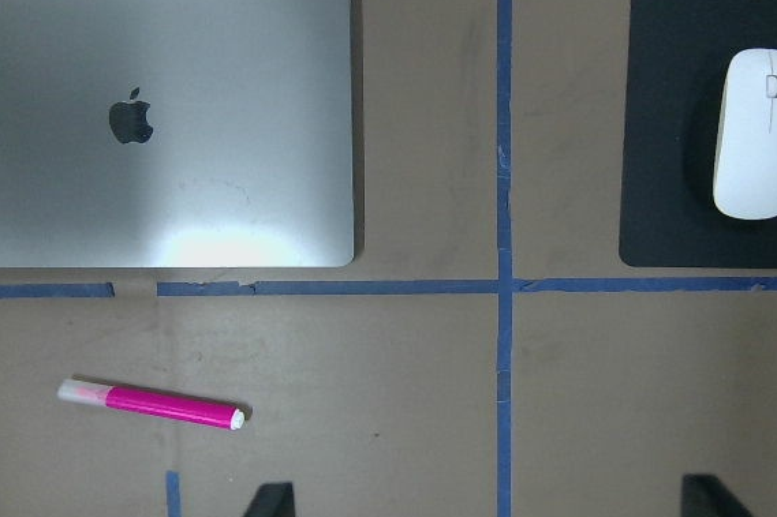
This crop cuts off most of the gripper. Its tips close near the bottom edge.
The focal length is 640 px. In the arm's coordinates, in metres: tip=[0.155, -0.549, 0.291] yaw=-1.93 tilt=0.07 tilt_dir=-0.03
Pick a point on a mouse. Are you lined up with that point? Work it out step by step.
Mouse: pixel (766, 111)
Where the gripper would land: (465, 327)
Error right in the image ≈ 0.196 m
Error up in the image ≈ 0.142 m
Image right, in the arm's axes = (cos(yaw), sin(yaw)) = (cos(-1.93), sin(-1.93)) = (-0.352, -0.936)
Image up, in the arm's axes = (-sin(yaw), cos(yaw)) = (0.936, -0.352)
Move = error right × image right + error up × image up = 0.196 × (-0.352, -0.936) + 0.142 × (0.936, -0.352) = (0.064, -0.233) m
New position = tip + move = (0.155, -0.549) + (0.064, -0.233) = (0.219, -0.782) m
Length of the move = √(0.064² + (-0.233)²) = 0.242 m
Lined up (within 0.02 m)? 0.242 ≥ 0.02, so no
